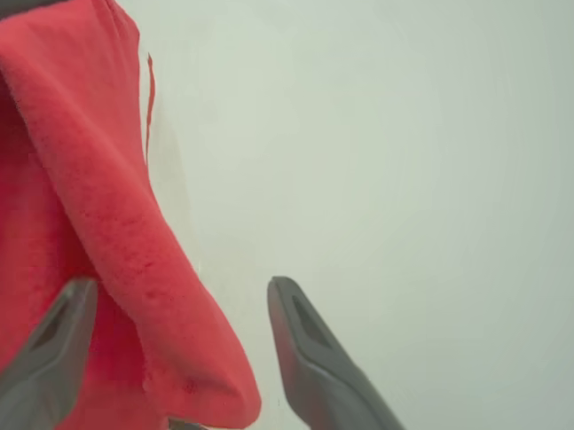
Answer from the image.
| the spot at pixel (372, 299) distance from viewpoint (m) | 0.549 |
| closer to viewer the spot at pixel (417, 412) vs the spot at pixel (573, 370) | spot at pixel (573, 370) |
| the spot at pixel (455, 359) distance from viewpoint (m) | 0.511 |
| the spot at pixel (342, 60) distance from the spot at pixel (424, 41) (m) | 0.084 |
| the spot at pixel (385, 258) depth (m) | 0.535 |
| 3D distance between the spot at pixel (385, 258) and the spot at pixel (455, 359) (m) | 0.136 |
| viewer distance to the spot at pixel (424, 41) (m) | 0.486 |
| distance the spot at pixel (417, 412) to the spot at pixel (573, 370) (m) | 0.169 |
